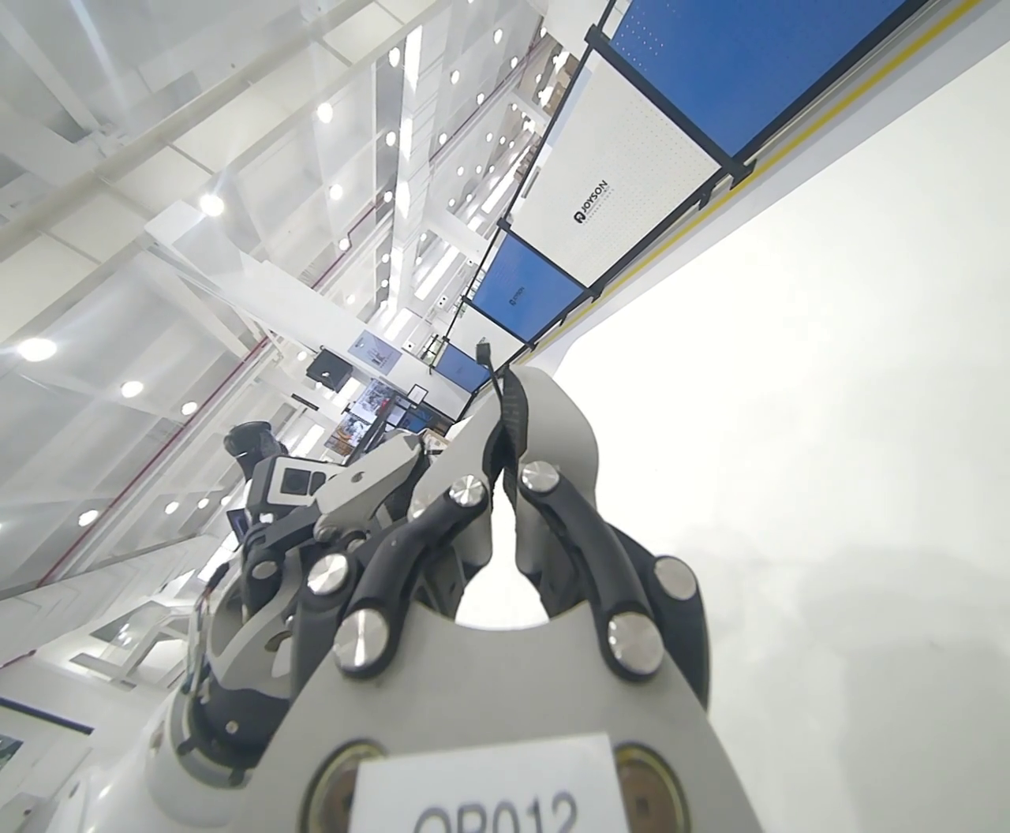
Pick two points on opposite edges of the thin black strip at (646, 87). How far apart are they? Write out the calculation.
Real size: about 93.7 cm
Endpoints: (588, 32), (742, 177)
Size in pixels = sqrt((742 - 588)^2 + (177 - 32)^2) = 212 px
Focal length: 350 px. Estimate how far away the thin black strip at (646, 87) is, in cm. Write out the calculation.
Distance from the camera = focal length * real size / size in pixels = 350 * 93.7 / 212 = 154.7 cm
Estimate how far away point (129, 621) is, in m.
3.924
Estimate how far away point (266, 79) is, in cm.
300.3
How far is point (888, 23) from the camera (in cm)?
114.3
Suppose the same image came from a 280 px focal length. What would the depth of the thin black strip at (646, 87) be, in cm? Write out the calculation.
Distance from the camera = focal length * real size / size in pixels = 280 * 93.7 / 212 = 123.8 cm
